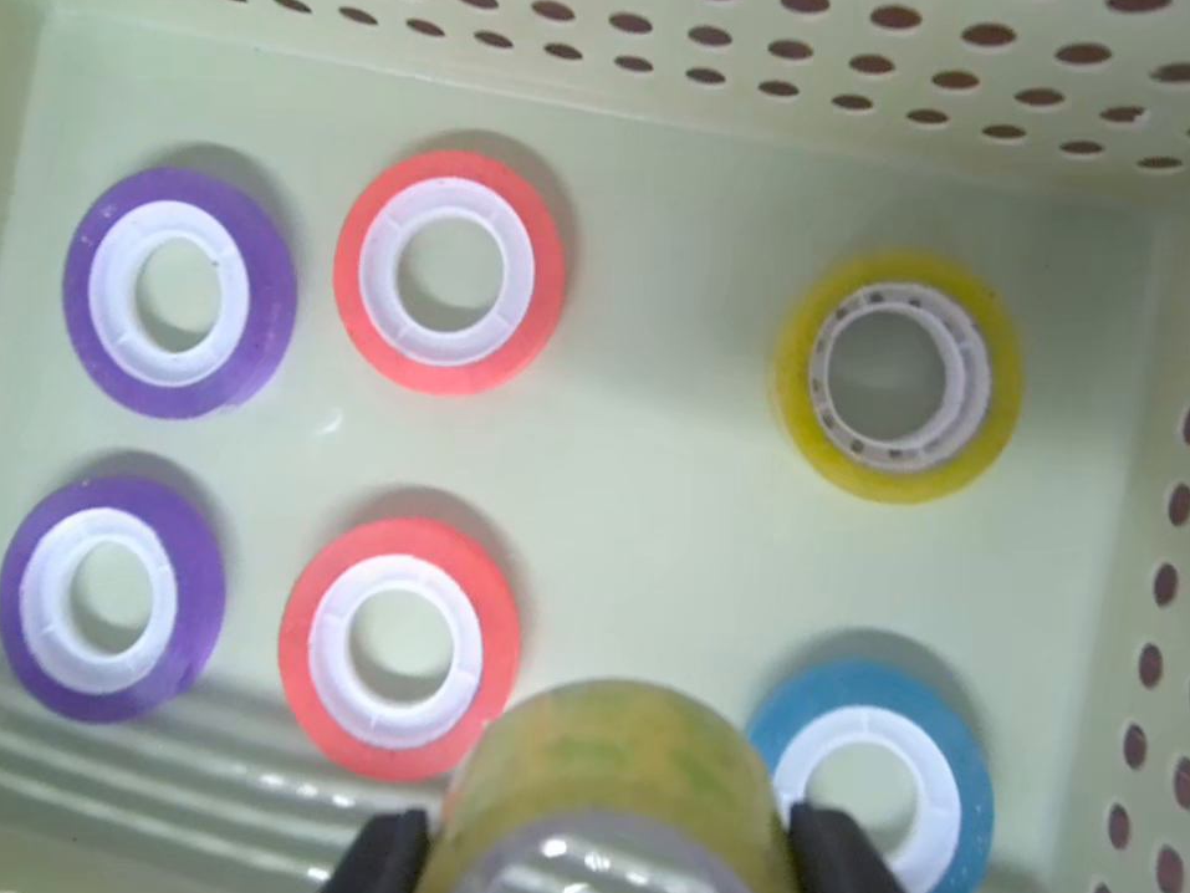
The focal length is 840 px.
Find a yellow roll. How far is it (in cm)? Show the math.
Pixel: (936, 294)
Opposite edges: (831, 480), (970, 272)
Size in pixels = √((970 − 831)² + (480 − 272)²) = 250 px
Actual size ≈ 5.3 cm
Depth = focal length × actual size / size in pixels = 840 × 5.3 / 250 = 17.8 cm
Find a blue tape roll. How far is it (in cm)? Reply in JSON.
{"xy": [853, 682], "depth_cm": 19.0}
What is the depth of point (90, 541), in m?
0.20
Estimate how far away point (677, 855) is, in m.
0.09
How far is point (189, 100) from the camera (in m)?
0.21
